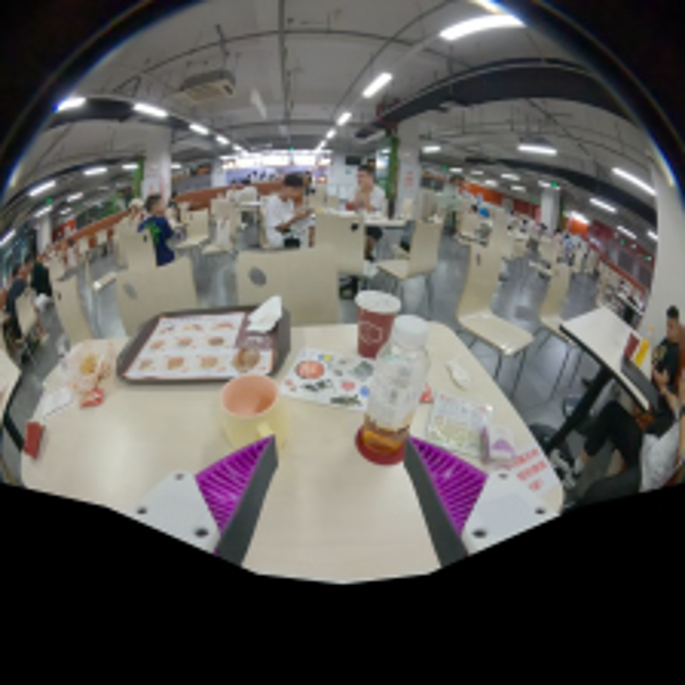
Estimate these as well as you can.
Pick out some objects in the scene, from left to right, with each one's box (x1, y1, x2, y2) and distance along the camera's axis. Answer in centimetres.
- white table: [21, 324, 532, 581]; 29.0 cm
- brown serving tray: [116, 306, 291, 385]; 55.4 cm
- beige chair: [116, 260, 199, 336]; 74.6 cm
- beige chair: [119, 229, 156, 269]; 165.1 cm
- sticker sheet: [125, 312, 272, 379]; 55.2 cm
- beige chair: [177, 211, 211, 251]; 303.1 cm
- yellow cup: [220, 376, 291, 450]; 39.5 cm
- beige chair: [235, 245, 339, 327]; 89.4 cm
- white tissue: [248, 297, 281, 333]; 63.7 cm
- sticker sheet: [281, 349, 376, 413]; 51.5 cm
- beige chair: [315, 214, 367, 278]; 173.1 cm
- red paper cup: [355, 291, 401, 358]; 49.9 cm
- clear plastic bottle: [361, 315, 431, 456]; 28.3 cm
- beige chair: [376, 223, 440, 312]; 194.0 cm
- sticker sheet: [425, 394, 492, 459]; 41.5 cm
- beige chair: [456, 245, 532, 379]; 135.9 cm
- beige chair: [535, 263, 575, 394]; 153.5 cm

